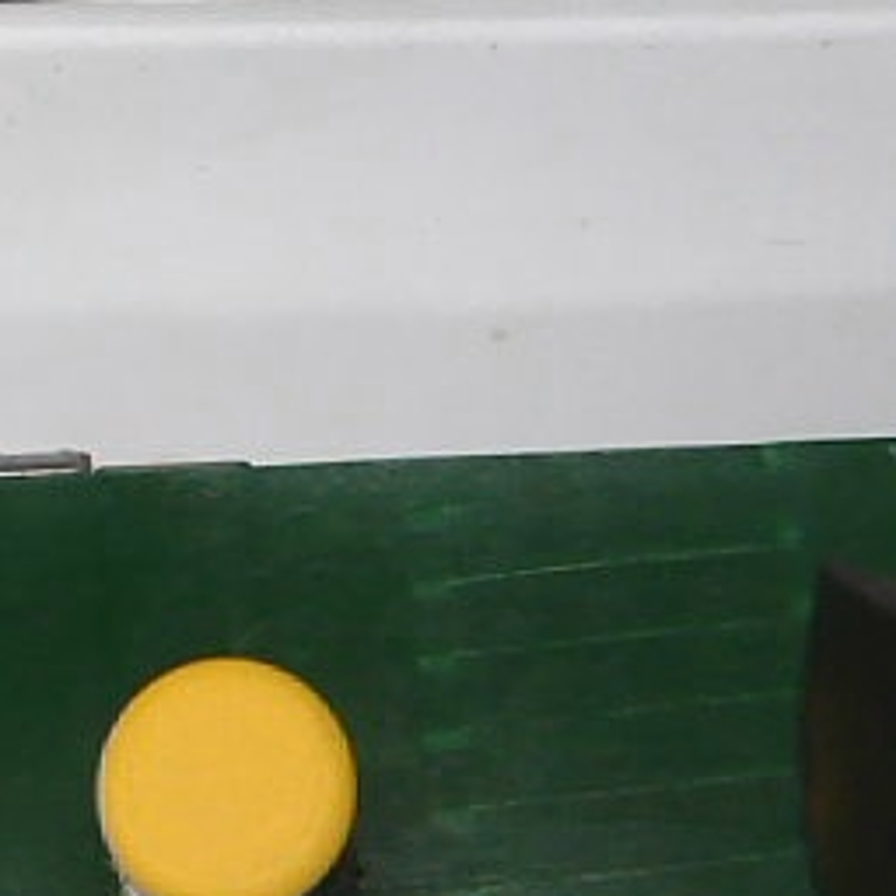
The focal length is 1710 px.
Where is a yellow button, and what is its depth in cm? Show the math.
Location: (229, 771)
Opposite edges: (99, 789), (355, 789)
Size in the image = 355 − 99 = 256 px
Actual size ≈ 4.1 cm
Depth = focal length × actual size ÷ size in the image = 1710 × 4.1 ÷ 256 = 27.4 cm
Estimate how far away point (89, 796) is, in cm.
32.1
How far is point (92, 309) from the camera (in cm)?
45.1
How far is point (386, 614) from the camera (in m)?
0.337
